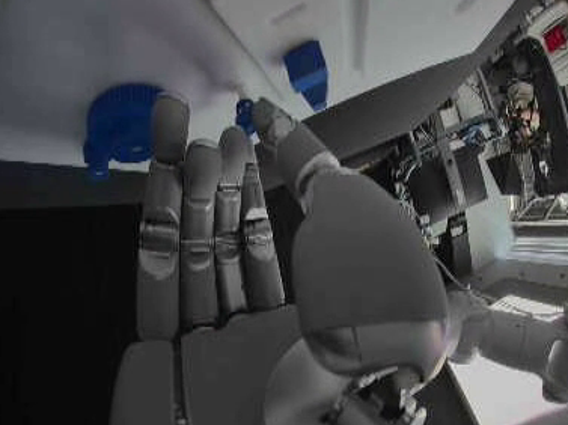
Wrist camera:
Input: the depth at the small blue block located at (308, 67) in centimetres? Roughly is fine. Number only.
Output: 10
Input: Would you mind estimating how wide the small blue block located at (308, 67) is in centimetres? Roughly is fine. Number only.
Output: 2
